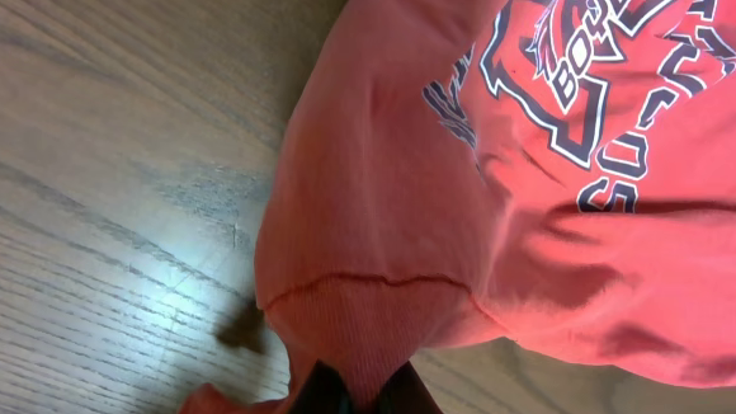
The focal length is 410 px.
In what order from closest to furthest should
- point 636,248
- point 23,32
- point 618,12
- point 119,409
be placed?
point 23,32 < point 119,409 < point 618,12 < point 636,248

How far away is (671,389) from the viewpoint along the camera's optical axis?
314 millimetres

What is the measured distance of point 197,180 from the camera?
0.717 feet

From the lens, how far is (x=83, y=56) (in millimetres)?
199

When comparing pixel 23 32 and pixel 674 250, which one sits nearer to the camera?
pixel 23 32

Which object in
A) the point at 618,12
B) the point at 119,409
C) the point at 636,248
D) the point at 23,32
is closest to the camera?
the point at 23,32

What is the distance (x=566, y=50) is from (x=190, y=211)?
237mm

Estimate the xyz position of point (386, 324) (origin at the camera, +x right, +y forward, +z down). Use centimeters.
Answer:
(0.4, 9.2, 2.6)

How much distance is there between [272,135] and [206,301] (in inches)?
3.90

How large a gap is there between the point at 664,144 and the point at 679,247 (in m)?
0.074

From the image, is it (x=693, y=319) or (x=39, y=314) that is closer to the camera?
(x=39, y=314)

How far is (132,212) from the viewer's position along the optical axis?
0.213m

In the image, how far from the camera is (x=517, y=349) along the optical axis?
0.909ft

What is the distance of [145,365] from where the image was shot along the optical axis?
0.223 m

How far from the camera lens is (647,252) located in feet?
0.929

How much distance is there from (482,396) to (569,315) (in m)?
0.078

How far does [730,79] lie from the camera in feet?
0.897

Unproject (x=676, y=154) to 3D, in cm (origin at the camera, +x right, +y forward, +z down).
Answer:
(20.8, 27.7, -3.6)

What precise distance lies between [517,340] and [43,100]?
0.302 m

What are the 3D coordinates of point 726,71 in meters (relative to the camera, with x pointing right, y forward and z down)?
(0.236, 0.272, -0.089)

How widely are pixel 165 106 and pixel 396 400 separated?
0.201 metres

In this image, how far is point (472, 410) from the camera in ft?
0.903
